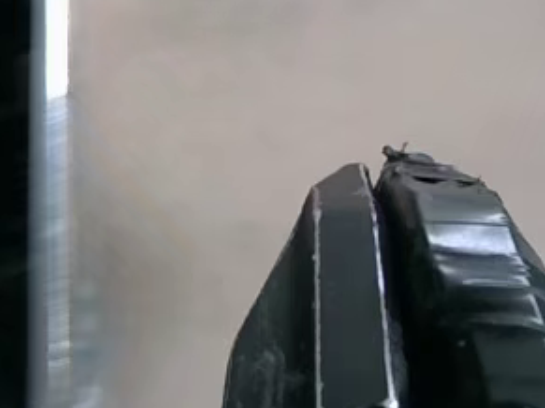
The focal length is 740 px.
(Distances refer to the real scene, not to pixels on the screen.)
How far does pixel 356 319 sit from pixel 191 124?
0.079 metres

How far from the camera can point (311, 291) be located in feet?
0.224

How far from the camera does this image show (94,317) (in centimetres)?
11.7

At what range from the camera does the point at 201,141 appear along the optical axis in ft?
0.444

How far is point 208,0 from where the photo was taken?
0.150 meters

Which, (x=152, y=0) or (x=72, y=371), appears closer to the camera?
(x=72, y=371)

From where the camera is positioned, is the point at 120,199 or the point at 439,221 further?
the point at 120,199

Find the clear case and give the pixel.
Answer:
(60,150)

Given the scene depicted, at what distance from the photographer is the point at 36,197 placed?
0.118 metres

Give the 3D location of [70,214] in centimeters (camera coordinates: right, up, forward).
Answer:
(-3.3, -0.1, 12.3)

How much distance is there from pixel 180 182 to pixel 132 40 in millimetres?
33

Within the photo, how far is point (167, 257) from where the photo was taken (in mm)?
123

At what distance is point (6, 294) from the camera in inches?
4.36

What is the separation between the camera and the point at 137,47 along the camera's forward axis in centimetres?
14.2

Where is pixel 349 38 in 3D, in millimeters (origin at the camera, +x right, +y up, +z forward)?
(16, 34, 149)
